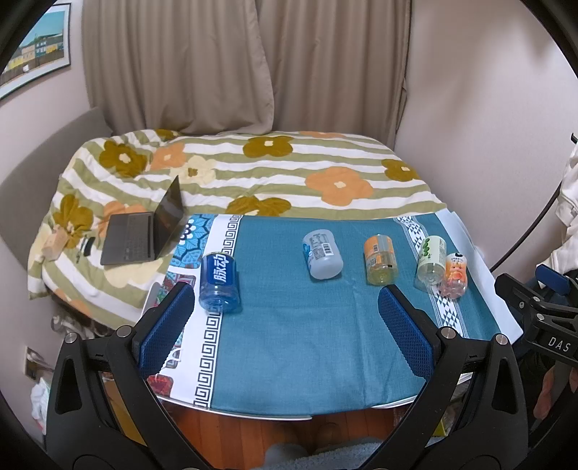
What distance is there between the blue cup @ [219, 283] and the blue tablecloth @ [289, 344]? 14.5 centimetres.
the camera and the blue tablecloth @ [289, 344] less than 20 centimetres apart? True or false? False.
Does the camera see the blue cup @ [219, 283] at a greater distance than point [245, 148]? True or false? False.
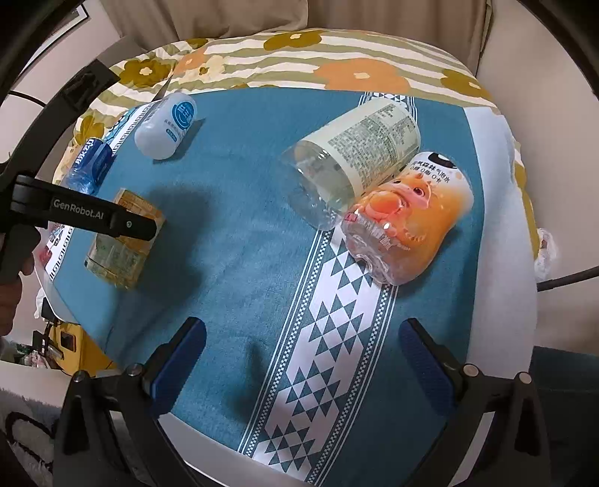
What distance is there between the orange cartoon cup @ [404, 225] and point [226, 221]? 14.7 centimetres.
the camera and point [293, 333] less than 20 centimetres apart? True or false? True.
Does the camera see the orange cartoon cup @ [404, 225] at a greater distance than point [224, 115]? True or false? False.
